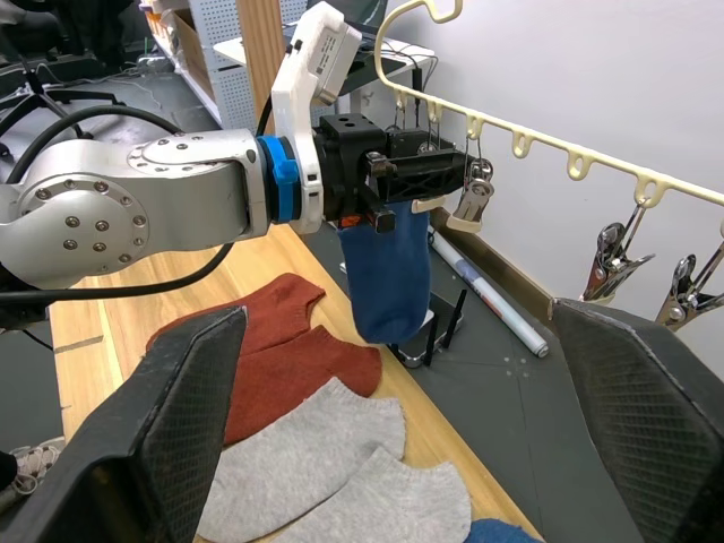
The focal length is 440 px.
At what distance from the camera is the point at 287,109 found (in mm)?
242

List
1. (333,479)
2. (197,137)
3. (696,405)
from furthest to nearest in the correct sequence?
(333,479)
(197,137)
(696,405)

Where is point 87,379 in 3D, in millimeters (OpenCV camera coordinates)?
(-269, 108, 430)

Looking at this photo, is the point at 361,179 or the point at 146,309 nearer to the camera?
the point at 361,179

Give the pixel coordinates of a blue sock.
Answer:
(387, 277)

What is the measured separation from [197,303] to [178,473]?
1.536 ft

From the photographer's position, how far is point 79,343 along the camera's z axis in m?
0.46

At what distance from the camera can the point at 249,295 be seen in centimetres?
52.6

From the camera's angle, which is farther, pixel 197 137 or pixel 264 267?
pixel 264 267

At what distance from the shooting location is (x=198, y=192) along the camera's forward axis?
0.730 feet

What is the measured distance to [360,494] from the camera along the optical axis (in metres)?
0.36

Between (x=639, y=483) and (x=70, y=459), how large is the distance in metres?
0.09

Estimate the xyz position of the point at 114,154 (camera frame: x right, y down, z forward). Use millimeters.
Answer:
(-121, -56, 215)

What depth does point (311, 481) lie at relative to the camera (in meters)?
0.37

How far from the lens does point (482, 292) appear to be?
1.26 m

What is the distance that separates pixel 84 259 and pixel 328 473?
26.2 centimetres

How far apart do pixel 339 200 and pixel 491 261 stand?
112.3cm

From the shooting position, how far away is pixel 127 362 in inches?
17.56
